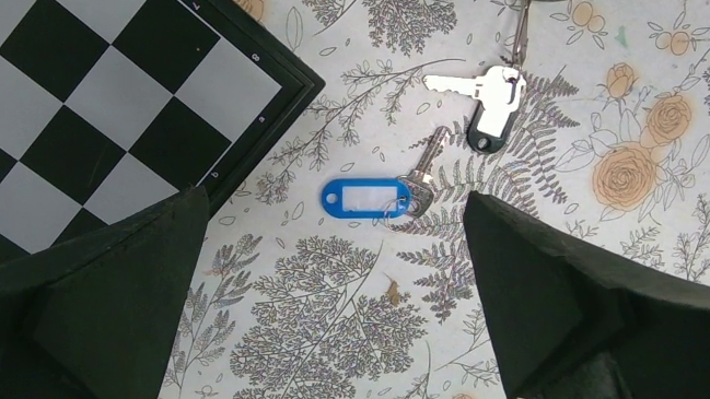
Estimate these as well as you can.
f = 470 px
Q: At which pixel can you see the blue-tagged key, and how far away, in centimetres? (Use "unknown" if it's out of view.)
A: (368, 198), 25.8 centimeters
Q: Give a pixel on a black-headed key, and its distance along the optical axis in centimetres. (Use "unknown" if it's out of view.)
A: (481, 97), 25.5 centimeters
